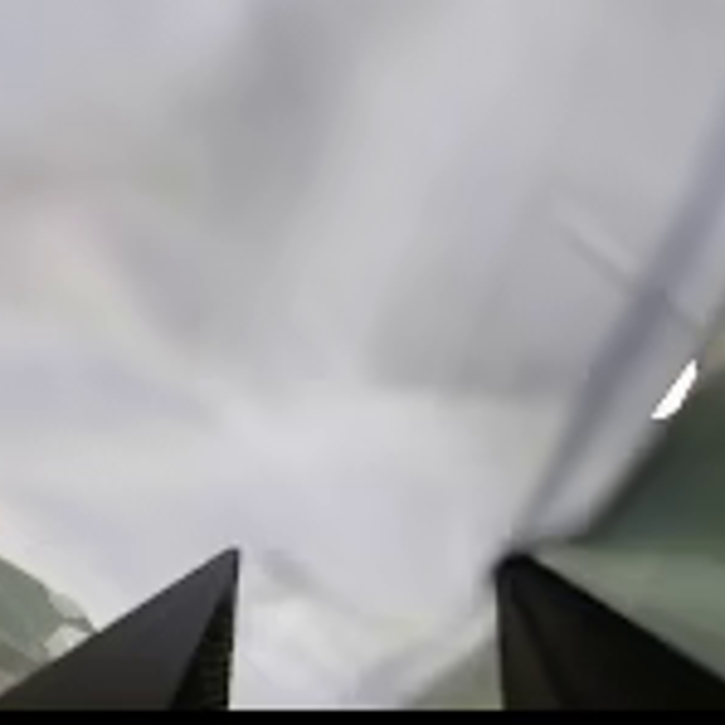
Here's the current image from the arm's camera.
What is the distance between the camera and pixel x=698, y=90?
approx. 11.0 centimetres
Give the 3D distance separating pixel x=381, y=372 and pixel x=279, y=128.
approx. 3.9 centimetres
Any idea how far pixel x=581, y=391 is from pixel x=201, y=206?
approx. 6.2 centimetres
